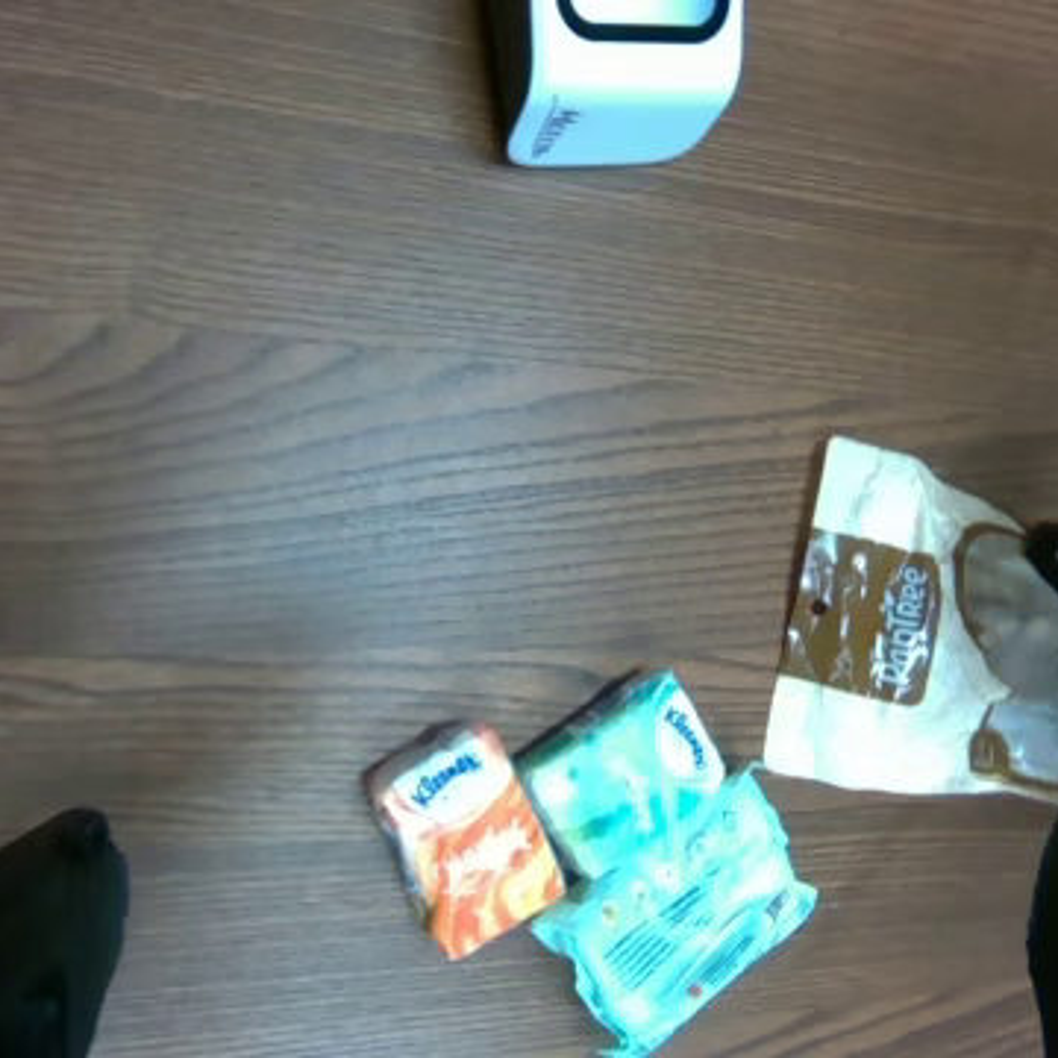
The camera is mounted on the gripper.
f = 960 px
Say the depth of the orange packet at (456,818).
(a) 273.8cm
(b) 35.3cm
(c) 69.8cm
(d) 138.3cm
Answer: b
Any idea how wide the orange packet at (456,818) is?
(a) 8.2cm
(b) 13.6cm
(c) 3.0cm
(d) 5.0cm
Answer: d
I want to know how far the white barcode scanner at (612,69) is from the orange packet at (456,818).
(a) 6.8cm
(b) 13.9cm
(c) 28.7cm
(d) 59.3cm
Answer: c
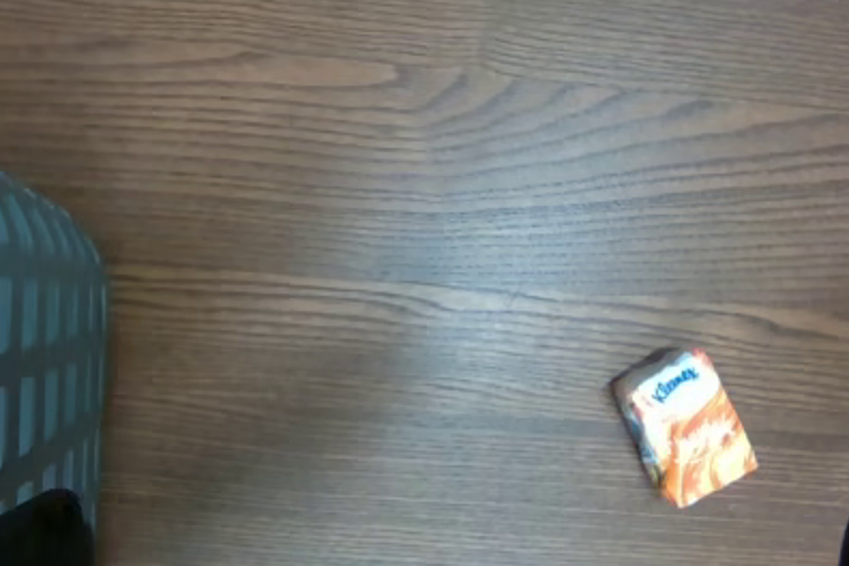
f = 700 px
Say the depth of the orange packet at (680,419).
(a) 56.4cm
(b) 37.5cm
(c) 16.6cm
(d) 24.9cm
Answer: b
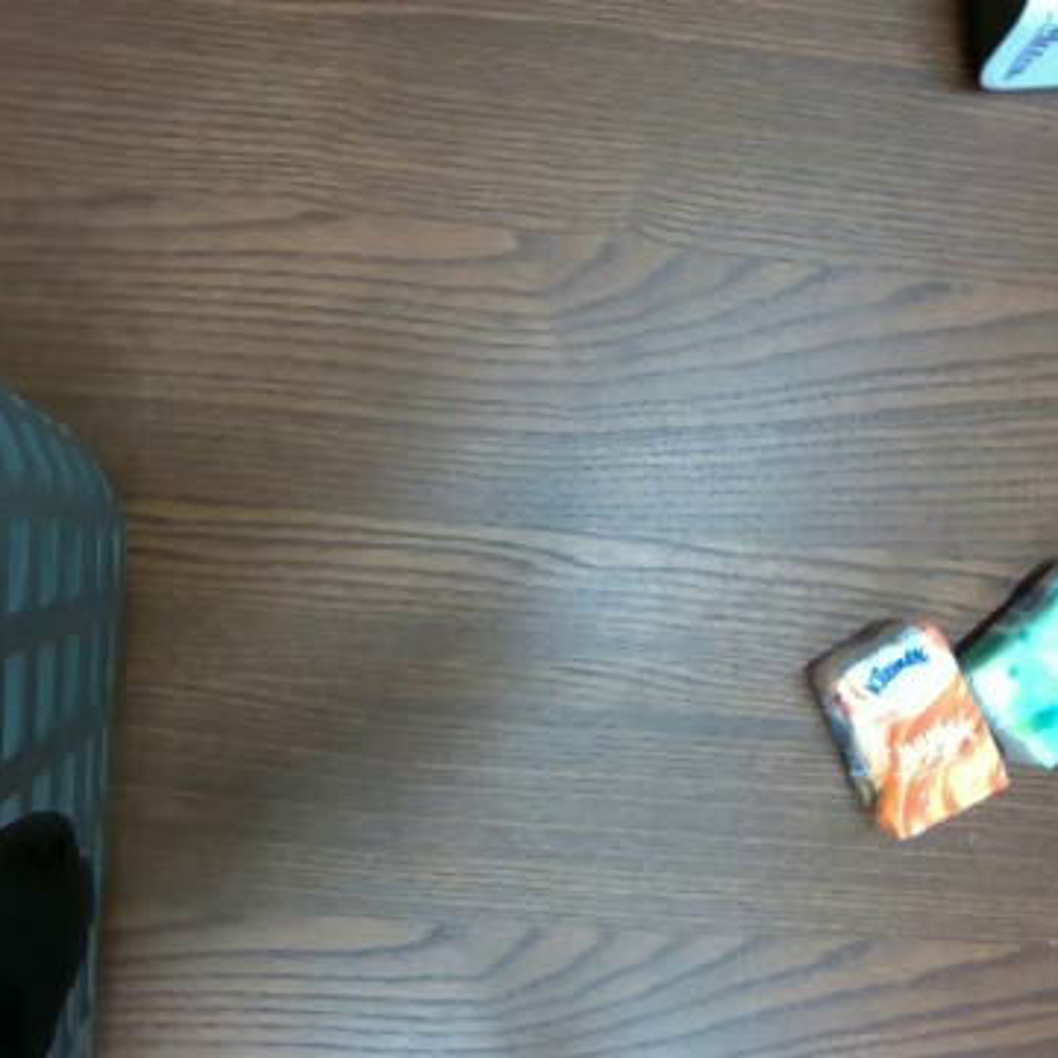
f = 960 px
Say the depth of the orange packet at (912,733).
(a) 217.5cm
(b) 121.1cm
(c) 67.5cm
(d) 37.6cm
Answer: d
